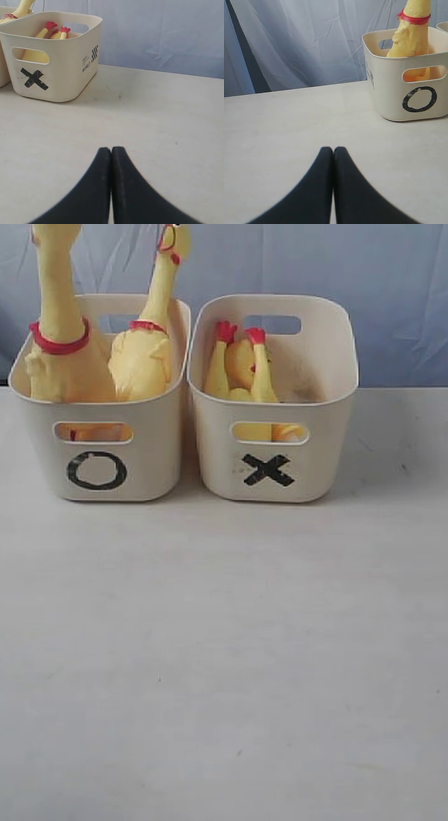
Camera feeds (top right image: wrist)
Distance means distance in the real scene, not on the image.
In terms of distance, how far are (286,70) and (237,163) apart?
1.838 ft

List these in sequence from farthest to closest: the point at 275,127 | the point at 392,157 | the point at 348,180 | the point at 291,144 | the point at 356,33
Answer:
the point at 356,33 > the point at 275,127 > the point at 291,144 > the point at 392,157 > the point at 348,180

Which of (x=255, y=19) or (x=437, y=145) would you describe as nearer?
(x=437, y=145)

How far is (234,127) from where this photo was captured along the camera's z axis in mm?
548

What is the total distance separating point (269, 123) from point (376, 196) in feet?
1.646

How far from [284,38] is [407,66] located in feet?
1.832

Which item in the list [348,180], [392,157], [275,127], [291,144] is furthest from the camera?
[275,127]

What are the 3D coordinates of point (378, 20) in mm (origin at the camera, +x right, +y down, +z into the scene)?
(145, -311, 774)

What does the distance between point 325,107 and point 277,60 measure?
1.404 ft

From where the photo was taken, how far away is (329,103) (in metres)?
0.600

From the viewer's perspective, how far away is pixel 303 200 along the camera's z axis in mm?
71

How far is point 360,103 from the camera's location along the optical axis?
58.2cm

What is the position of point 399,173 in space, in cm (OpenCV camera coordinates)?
(10.0, 9.6, 37.0)

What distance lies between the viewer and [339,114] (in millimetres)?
545

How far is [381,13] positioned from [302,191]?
31.09 inches

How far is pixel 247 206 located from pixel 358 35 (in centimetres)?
64.7

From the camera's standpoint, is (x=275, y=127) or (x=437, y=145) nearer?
(x=437, y=145)

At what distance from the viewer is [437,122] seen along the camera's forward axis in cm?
48.0

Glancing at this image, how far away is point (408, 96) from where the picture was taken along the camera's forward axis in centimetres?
45.9

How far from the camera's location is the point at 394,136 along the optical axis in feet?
1.485

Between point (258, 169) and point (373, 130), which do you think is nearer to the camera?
point (258, 169)

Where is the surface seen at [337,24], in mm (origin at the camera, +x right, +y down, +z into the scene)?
(4, -302, 782)

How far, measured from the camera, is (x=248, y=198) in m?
0.359
